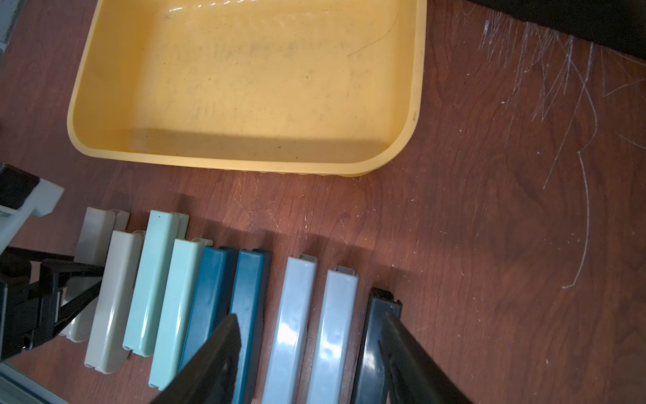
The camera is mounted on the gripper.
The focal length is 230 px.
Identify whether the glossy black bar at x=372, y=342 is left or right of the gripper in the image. right
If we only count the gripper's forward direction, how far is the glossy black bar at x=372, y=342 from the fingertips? 51 mm
